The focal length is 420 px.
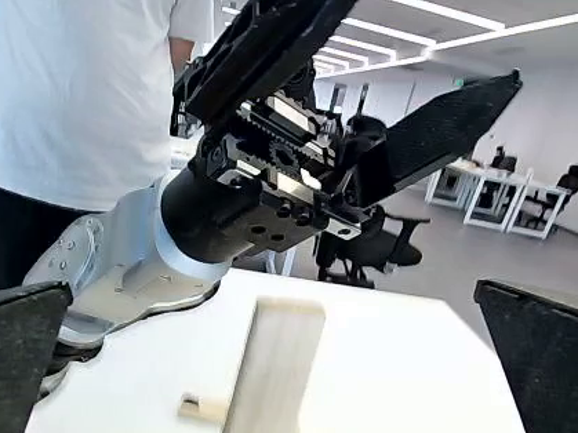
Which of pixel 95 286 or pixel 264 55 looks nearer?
pixel 264 55

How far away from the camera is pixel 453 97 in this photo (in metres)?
0.172

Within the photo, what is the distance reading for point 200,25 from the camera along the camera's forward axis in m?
0.946

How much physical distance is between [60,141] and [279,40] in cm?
80.5

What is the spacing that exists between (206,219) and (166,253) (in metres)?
0.033

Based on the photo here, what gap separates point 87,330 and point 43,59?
70.4 cm

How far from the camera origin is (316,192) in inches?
7.40

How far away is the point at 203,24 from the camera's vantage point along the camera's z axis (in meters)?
0.949

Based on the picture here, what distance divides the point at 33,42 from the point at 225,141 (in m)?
0.798

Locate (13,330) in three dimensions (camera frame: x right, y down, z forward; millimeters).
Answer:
(-50, 20, 71)

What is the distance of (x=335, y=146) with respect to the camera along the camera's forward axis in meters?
0.199

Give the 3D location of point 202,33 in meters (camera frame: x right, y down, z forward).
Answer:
(-0.189, -0.389, 0.952)

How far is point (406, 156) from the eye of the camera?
180 mm

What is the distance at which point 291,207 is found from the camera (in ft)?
0.600

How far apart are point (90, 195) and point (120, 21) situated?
0.329 metres

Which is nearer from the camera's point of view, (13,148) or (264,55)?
(264,55)

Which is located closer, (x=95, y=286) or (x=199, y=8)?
(x=95, y=286)

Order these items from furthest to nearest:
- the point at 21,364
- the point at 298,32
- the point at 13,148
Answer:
the point at 13,148 > the point at 298,32 > the point at 21,364

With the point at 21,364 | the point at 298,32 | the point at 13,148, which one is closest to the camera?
the point at 21,364

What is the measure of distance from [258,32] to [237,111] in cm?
3.1

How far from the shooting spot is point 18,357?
72 mm

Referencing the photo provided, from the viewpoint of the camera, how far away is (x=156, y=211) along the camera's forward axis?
8.53 inches

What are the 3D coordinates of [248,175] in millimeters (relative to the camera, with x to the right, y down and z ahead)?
(-16, -16, 173)
